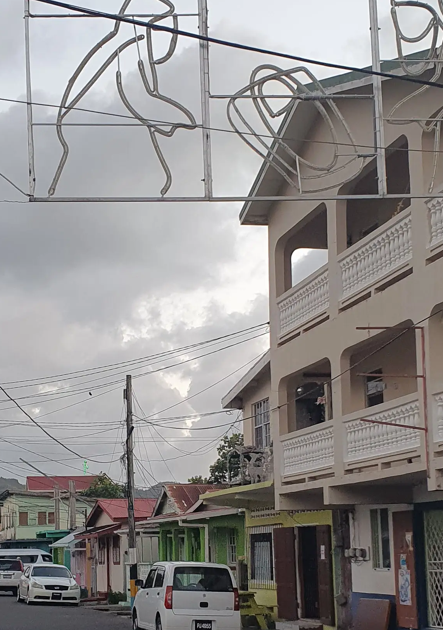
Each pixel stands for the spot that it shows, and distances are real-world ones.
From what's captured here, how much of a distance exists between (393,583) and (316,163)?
29.5ft

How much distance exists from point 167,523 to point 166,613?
887 inches

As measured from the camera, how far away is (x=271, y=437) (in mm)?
31965

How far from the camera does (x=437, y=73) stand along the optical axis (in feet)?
53.9

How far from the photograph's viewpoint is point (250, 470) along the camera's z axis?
35.5m

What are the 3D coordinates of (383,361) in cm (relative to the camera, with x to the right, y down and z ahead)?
(340, 98, 2622)

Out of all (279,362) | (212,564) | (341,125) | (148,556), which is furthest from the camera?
(148,556)

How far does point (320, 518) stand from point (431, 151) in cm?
1226

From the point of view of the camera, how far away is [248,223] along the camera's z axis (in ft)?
103

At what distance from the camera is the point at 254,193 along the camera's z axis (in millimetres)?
30304

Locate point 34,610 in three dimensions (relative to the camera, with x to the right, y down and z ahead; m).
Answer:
(-5.97, 9.43, 39.74)

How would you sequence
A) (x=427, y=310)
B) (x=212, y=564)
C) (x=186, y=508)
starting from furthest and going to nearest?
(x=186, y=508) > (x=212, y=564) > (x=427, y=310)

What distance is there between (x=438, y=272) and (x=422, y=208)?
4.45 ft

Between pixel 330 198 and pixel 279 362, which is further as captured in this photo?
pixel 279 362

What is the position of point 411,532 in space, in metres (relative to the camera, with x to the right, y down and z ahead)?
(3.68, 4.21, 24.32)

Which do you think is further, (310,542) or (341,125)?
(310,542)

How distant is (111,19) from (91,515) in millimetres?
53199

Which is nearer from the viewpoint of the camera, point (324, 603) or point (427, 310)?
point (427, 310)

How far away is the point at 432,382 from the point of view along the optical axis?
20.8 metres

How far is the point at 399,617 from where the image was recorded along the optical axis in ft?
81.4

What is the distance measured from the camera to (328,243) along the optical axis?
26605 millimetres

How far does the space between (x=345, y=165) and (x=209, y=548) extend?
3004cm

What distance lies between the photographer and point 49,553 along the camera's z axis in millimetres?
65274
